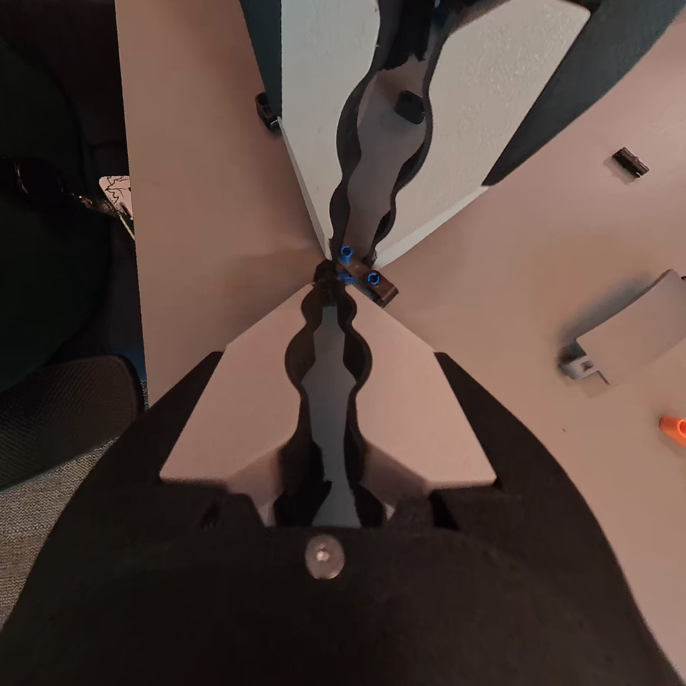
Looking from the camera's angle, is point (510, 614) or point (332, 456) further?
point (332, 456)

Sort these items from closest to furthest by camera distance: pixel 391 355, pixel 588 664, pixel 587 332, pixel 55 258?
1. pixel 588 664
2. pixel 391 355
3. pixel 587 332
4. pixel 55 258

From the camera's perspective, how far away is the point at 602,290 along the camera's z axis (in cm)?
16.5

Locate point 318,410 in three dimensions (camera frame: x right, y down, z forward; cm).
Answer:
(-1.1, 2.9, 15.5)

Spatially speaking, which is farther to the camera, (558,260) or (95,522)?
(558,260)

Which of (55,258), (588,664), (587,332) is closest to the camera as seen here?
(588,664)

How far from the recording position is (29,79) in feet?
0.725

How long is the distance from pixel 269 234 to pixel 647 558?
21.8cm

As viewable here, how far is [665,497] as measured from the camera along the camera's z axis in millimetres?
161

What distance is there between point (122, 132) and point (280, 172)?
0.799ft

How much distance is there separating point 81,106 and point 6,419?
0.277m

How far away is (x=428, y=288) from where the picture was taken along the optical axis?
0.527 feet

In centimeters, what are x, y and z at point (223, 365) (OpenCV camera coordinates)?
(-3.1, 0.5, 8.9)

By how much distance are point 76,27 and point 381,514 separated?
0.472 meters

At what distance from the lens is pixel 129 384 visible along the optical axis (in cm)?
29.2

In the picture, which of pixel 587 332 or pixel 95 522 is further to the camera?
pixel 587 332

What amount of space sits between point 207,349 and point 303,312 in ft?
0.215

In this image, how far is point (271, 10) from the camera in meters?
0.078

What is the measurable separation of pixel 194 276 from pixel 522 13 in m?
0.142

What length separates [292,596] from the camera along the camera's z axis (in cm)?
4.8

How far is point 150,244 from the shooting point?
0.154 m

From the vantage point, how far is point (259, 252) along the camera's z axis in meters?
0.157

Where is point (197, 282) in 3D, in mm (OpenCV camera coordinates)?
(-68, -29, 155)
